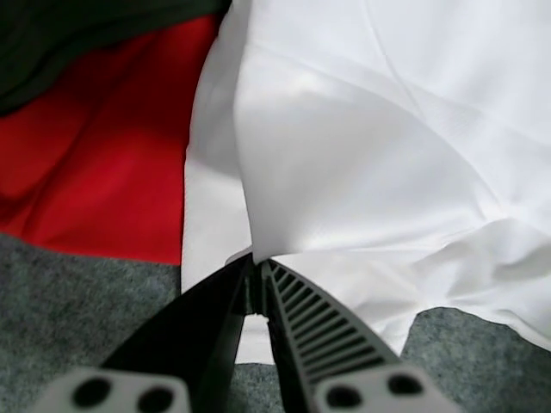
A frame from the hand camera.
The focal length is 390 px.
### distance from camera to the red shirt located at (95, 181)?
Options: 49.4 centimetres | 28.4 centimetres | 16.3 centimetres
16.3 centimetres

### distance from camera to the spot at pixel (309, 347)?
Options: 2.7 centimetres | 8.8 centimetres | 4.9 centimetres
8.8 centimetres

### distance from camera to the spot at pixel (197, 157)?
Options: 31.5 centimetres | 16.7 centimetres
16.7 centimetres

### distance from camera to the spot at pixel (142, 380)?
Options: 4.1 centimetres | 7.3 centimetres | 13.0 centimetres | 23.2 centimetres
7.3 centimetres

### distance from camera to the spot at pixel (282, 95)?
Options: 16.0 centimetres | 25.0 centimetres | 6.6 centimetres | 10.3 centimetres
16.0 centimetres

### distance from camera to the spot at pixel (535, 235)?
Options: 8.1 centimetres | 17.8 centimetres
17.8 centimetres

